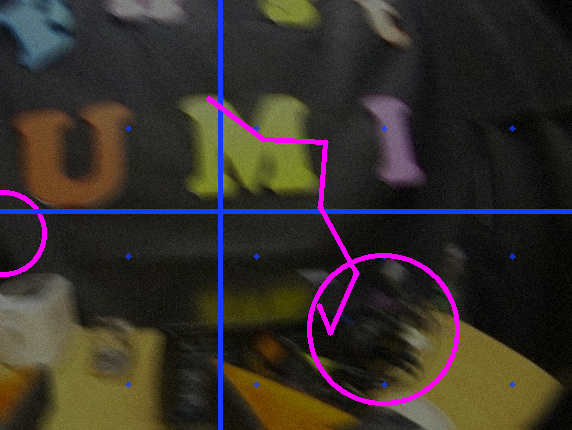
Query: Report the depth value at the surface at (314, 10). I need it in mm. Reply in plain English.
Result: The distance from the camera to the surface at (314, 10) is 927 mm.
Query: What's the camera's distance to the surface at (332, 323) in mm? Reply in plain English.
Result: The camera is separated from the surface at (332, 323) by 392 mm.
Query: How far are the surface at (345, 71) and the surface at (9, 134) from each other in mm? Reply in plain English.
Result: The 3D distance between the surface at (345, 71) and the surface at (9, 134) comes to 984 mm.
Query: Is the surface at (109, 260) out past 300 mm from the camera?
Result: yes
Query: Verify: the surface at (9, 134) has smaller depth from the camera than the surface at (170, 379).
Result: no
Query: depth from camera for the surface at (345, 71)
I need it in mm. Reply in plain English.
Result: The camera sees the surface at (345, 71) at a depth of 936 mm.
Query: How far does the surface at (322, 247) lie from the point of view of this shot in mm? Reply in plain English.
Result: From where the picture was taken, the surface at (322, 247) is about 876 mm away.
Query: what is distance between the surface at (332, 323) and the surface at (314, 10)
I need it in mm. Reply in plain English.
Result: Going straight from the surface at (332, 323) to the surface at (314, 10) covers 1038 mm.
